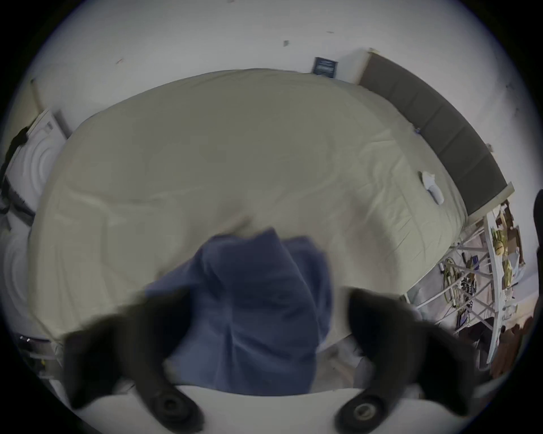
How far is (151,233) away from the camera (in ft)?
0.683

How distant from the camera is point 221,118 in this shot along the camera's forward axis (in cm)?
33.9

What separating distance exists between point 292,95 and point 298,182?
393 mm

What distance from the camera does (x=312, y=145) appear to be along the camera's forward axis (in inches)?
13.44

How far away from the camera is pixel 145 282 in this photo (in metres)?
0.177

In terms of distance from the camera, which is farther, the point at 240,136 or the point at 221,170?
the point at 240,136

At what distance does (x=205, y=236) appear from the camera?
223mm

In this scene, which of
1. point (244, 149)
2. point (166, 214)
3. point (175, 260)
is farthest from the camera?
point (244, 149)

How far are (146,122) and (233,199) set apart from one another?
0.389m

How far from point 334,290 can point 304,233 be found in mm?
104

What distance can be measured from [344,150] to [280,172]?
0.646ft

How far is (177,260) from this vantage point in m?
0.201

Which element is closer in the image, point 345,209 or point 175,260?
point 175,260

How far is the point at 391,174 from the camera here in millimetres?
362

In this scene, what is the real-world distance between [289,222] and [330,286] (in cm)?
12.0

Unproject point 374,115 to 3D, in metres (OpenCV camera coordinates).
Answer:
(0.436, -0.434, 0.496)

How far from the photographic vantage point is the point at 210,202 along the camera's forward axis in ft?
0.807

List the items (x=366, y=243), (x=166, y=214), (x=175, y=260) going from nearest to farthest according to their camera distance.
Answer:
(x=175, y=260)
(x=166, y=214)
(x=366, y=243)

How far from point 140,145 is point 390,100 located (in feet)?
3.869

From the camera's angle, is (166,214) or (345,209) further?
(345,209)

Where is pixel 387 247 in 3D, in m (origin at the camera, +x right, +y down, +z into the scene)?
(0.237, 0.060, 0.270)

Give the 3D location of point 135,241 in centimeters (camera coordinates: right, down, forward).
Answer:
(-22.2, 3.9, 19.7)

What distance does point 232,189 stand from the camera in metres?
0.262
